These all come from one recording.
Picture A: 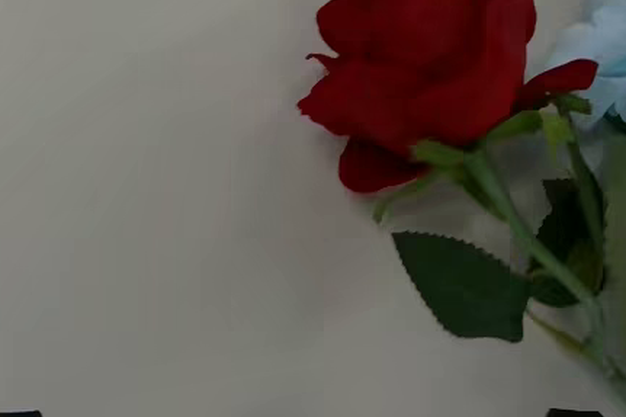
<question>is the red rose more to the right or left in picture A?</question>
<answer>right</answer>
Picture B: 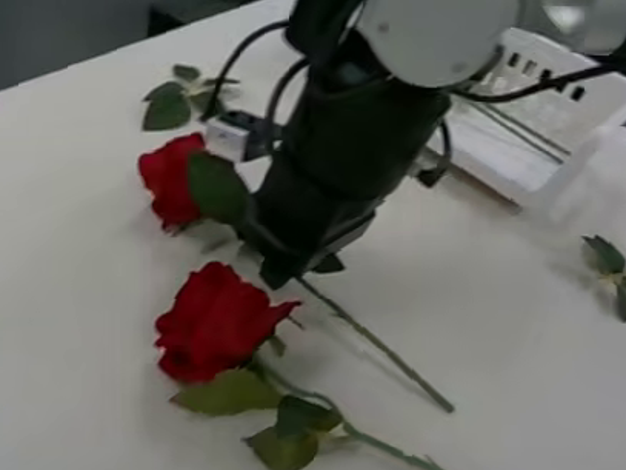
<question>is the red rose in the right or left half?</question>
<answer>left</answer>
